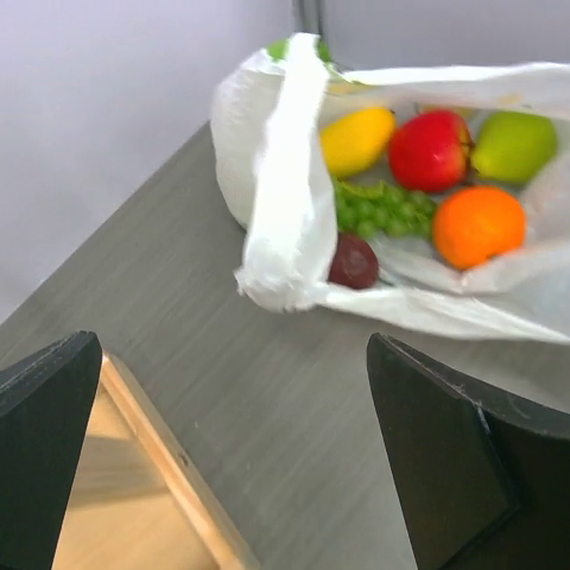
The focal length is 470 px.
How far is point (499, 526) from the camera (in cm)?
7.6
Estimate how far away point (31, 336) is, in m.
0.54
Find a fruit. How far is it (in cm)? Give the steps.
Position in the image: (430, 149)
Edges: (388, 150), (468, 150)
Size in the image = 468 − 388 = 80 px
Actual size ≈ 7.4 cm
Distance = focal length × actual size ÷ size in the image = 470 × 7.4 ÷ 80 = 43.5 cm
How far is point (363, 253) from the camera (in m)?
0.43
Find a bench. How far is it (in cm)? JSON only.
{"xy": [254, 392], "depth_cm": 45.2}
